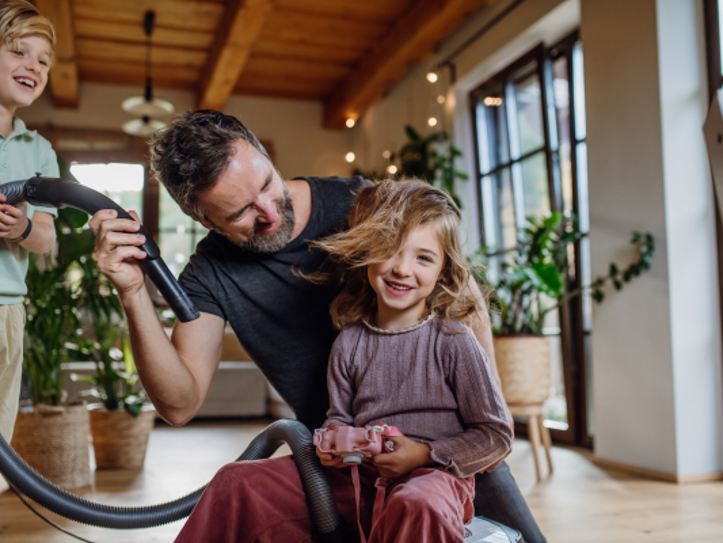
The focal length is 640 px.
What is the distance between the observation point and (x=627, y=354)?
300 cm

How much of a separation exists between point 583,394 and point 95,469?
8.52 ft

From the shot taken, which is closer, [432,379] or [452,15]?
[432,379]

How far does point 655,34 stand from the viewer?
2833mm

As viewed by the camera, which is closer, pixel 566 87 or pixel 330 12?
pixel 566 87

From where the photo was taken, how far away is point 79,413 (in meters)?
2.69

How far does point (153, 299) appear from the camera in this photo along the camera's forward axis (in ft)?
4.04

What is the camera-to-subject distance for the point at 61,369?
2.78 meters

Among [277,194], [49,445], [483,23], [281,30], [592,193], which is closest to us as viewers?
[277,194]

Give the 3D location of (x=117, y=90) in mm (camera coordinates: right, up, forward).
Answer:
(-2370, 1757, 6172)

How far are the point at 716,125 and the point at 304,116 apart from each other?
600cm

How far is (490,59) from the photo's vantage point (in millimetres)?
4194

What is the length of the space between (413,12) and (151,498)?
3.67m

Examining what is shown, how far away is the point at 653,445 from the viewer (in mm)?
2837

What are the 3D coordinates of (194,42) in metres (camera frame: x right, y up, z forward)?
(-1.37, 1.87, 5.23)

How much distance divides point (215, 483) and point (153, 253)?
1.26 feet

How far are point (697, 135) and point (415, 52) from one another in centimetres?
258

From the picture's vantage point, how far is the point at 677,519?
213 cm

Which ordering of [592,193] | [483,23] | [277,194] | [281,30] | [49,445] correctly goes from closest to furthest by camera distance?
1. [277,194]
2. [49,445]
3. [592,193]
4. [483,23]
5. [281,30]

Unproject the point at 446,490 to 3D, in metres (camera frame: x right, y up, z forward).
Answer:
(0.12, -0.31, 0.91)

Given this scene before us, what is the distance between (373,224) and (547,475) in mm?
2154

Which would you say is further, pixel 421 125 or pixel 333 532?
pixel 421 125

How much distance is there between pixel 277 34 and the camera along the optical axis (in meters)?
5.14
